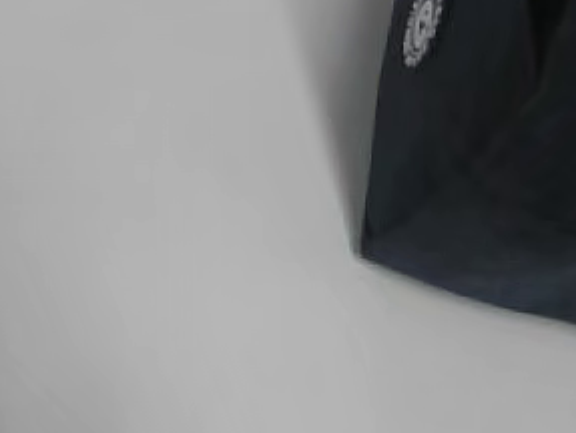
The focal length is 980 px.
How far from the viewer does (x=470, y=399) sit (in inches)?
14.06

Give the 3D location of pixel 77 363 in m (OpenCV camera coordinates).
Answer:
(-0.074, 0.052, 0.348)

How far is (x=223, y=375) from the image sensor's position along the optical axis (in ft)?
1.154

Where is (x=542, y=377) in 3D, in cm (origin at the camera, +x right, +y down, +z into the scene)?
(9.2, 5.8, 36.2)

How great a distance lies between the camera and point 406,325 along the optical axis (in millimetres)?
362

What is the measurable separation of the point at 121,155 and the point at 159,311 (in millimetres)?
63

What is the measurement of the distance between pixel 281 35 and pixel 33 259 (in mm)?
133

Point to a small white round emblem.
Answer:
(424, 19)

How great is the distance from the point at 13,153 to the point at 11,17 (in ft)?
0.194

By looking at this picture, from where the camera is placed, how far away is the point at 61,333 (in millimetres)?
351

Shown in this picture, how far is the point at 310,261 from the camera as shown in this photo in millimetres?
366

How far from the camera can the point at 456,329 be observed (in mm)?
363

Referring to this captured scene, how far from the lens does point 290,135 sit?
1.253 feet

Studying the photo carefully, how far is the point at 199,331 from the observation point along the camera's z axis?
355 mm
